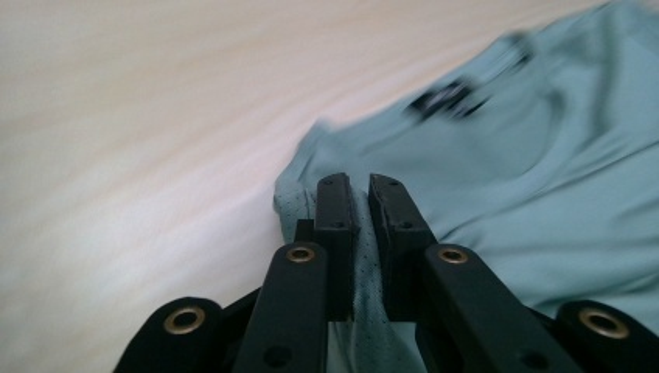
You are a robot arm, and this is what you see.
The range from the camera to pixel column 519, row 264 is 16 cm.
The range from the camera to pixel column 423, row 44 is 24 cm.
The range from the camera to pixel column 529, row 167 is 19 cm.
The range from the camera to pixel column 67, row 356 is 12 cm.
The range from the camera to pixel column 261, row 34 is 23 cm.
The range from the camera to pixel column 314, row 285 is 6 cm.
